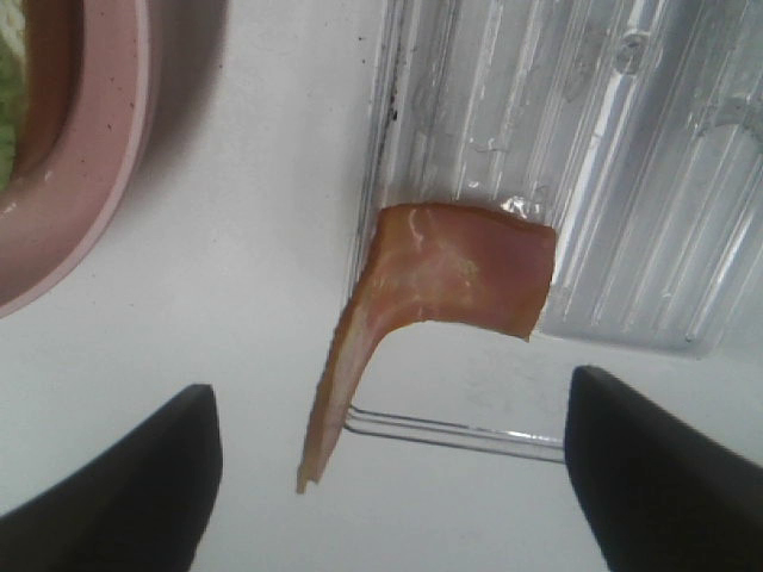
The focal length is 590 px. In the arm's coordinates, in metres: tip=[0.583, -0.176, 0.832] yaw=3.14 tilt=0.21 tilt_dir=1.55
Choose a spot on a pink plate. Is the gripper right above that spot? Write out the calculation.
Pink plate: at (56, 209)
Where the gripper would land: (378, 239)
Offset right in the picture ~ -0.097 m
Offset up in the picture ~ 0.005 m
Picture right, in the arm's axes = (cos(yaw), sin(yaw)) = (cos(3.14), sin(3.14)) = (-1.000, 0.002)
Picture up, in the arm's axes = (-sin(yaw), cos(yaw)) = (-0.002, -1.000)
Move = offset right * picture right + offset up * picture up = -0.097 * (-1.000, 0.002) + 0.005 * (-0.002, -1.000) = (0.097, -0.005) m
Target = tip + move = (0.583, -0.176) + (0.097, -0.005) = (0.680, -0.181) m
Distance to move = sqrt(0.097**2 + (-0.005)**2) = 0.097 m
Lined up (within 0.02 m)? 0.097 >= 0.02, so no
